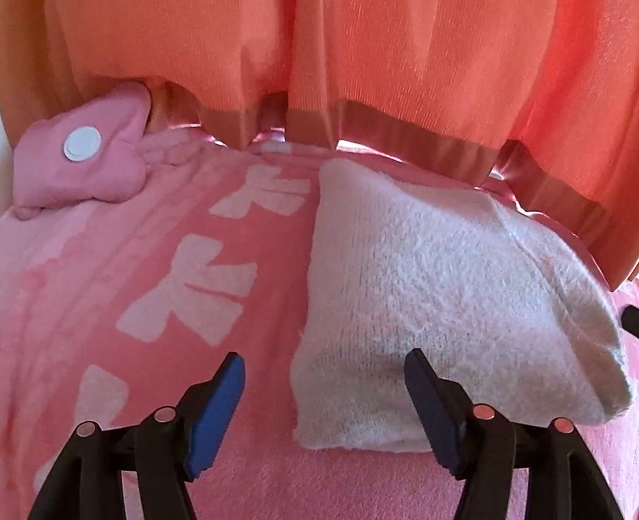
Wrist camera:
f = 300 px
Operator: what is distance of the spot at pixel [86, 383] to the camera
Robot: Roughly 14.4 centimetres
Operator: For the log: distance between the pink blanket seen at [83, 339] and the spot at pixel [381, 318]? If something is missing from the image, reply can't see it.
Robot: Roughly 21.2 centimetres
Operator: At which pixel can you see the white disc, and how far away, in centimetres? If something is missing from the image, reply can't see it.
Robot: [82, 144], 23.9 centimetres
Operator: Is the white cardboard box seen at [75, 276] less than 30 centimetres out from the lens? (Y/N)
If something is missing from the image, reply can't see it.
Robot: can't see it
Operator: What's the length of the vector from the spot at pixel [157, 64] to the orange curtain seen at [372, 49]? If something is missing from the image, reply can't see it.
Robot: Roughly 23.4 centimetres
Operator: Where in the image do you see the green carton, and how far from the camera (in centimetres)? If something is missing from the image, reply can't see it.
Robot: can't see it
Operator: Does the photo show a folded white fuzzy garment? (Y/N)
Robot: Y
